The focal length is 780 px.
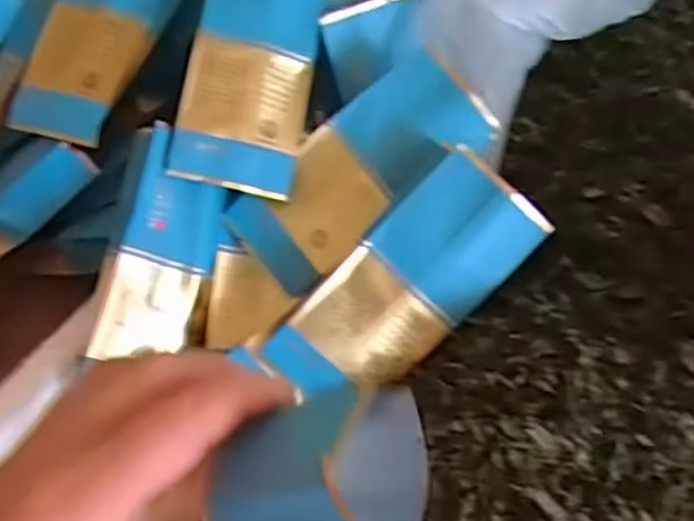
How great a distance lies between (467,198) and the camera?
33.4cm

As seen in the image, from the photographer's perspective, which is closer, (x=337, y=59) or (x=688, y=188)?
(x=688, y=188)

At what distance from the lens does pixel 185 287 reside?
35.8 centimetres

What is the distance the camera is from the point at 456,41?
1.327ft

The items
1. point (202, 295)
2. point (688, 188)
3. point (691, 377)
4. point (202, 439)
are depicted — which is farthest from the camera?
point (202, 295)

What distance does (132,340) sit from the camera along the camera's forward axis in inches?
13.66

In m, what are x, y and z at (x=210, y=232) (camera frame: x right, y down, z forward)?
(-0.064, -0.013, 0.367)

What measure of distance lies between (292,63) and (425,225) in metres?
0.10

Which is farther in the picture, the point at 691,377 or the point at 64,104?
the point at 64,104

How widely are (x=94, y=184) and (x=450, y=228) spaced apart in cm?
17.3

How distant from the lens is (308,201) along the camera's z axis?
0.37 m

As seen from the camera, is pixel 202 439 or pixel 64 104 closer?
pixel 202 439

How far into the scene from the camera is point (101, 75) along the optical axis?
0.38 meters

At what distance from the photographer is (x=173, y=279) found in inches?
13.92

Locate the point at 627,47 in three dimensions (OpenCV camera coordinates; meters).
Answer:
(0.181, -0.137, 0.497)

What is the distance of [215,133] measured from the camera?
1.153 ft

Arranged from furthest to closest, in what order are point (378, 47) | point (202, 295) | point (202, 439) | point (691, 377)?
point (378, 47)
point (202, 295)
point (691, 377)
point (202, 439)

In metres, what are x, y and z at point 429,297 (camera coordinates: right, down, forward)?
(0.036, 0.016, 0.340)

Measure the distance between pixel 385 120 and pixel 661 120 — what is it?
145 mm

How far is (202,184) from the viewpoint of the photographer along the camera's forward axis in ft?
1.18

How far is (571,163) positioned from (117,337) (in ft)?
0.77

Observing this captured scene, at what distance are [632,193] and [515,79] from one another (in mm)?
106

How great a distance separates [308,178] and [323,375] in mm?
94
